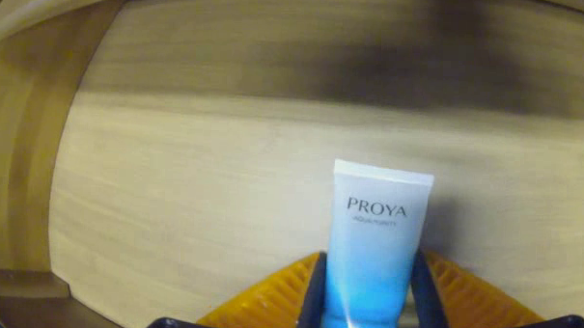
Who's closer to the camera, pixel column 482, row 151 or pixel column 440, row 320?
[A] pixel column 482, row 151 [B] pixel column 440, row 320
B
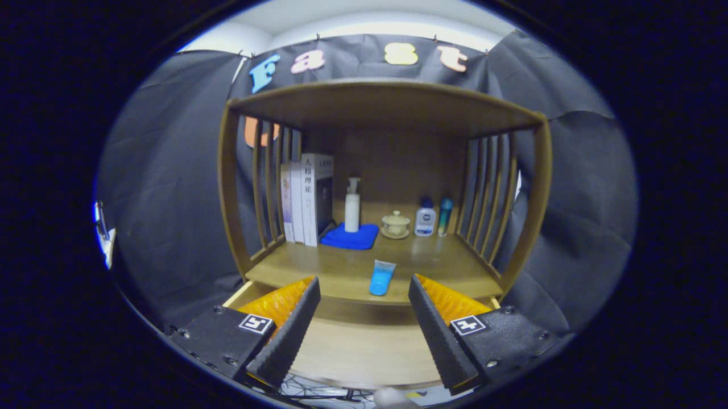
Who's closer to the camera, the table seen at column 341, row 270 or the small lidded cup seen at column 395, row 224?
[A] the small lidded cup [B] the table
B
